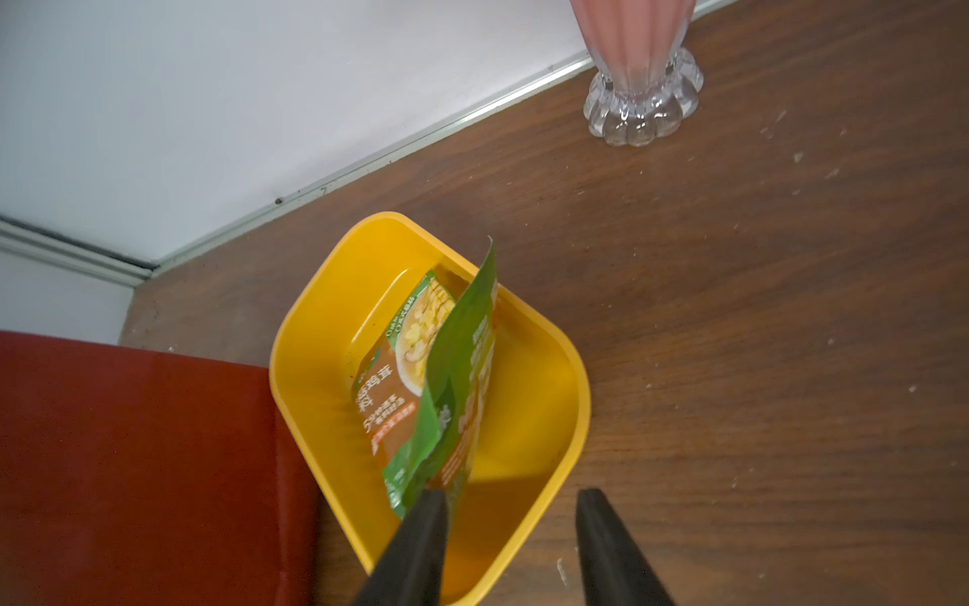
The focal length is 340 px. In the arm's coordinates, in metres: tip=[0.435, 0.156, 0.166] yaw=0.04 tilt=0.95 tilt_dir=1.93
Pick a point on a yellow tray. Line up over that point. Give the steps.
Yellow tray: pixel (536, 409)
Spot straight below the gripper: (563, 485)
Error right in the picture ~ -0.030 m
Error up in the picture ~ 0.043 m
Picture right, in the arm's axes = (cos(yaw), sin(yaw)) = (cos(0.04), sin(0.04)) = (0.999, 0.040)
Picture up, in the arm's axes = (-sin(yaw), cos(yaw)) = (-0.040, 0.999)
Move = error right * picture right + error up * picture up = -0.030 * (0.999, 0.040) + 0.043 * (-0.040, 0.999) = (-0.032, 0.042) m
Target = tip + move = (0.435, 0.156) + (-0.032, 0.042) = (0.403, 0.198) m
Distance to move = sqrt((-0.032)**2 + 0.042**2) = 0.053 m
Lined up before moving (within 0.02 m)? 0.053 >= 0.02, so no
